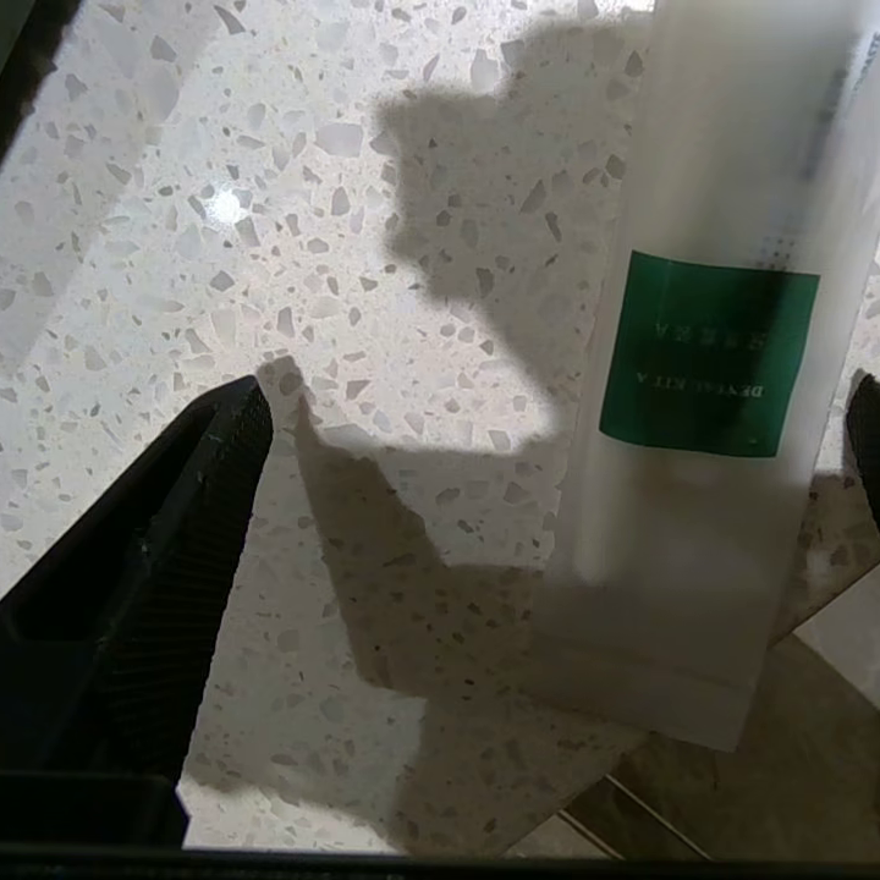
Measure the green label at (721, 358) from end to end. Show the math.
Real size: about 2.8 cm
Edge pixels: (616, 339), (797, 373)
Apparent size = sqrt((797 - 616)^2 + (373 - 339)^2) = 184 px
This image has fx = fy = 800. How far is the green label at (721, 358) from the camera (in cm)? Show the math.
Depth = focal length * real size / apparent size = 800 * 2.8 / 184 = 12.2 cm
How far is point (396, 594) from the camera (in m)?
0.157
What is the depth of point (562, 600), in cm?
14.8
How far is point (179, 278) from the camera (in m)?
0.140
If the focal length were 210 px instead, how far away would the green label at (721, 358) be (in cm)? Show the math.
Depth = focal length * real size / apparent size = 210 * 2.8 / 184 = 3.2 cm
